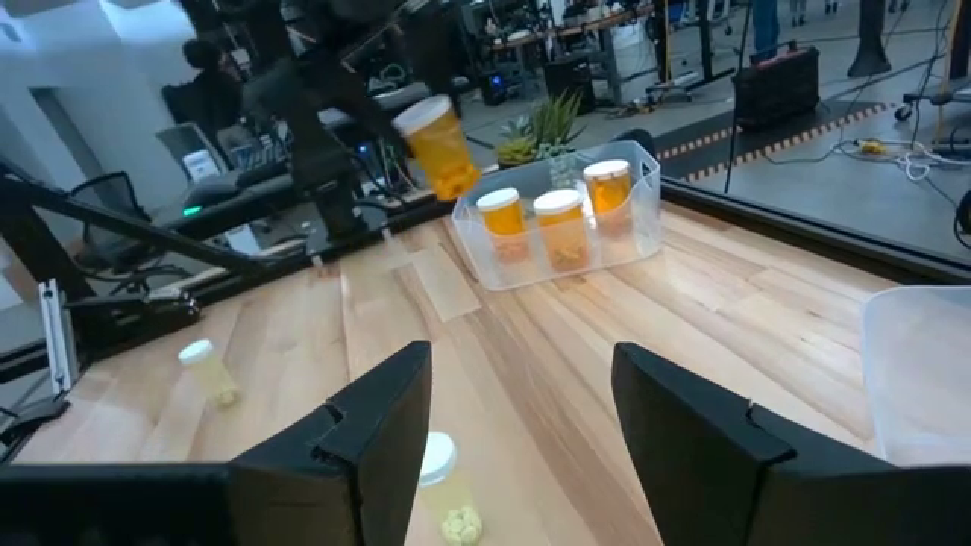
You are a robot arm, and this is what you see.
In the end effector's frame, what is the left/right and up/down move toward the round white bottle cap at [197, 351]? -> Go 25.6 centimeters to the left and 15.3 centimeters down.
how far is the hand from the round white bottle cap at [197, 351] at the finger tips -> 40.4 centimeters, roughly.
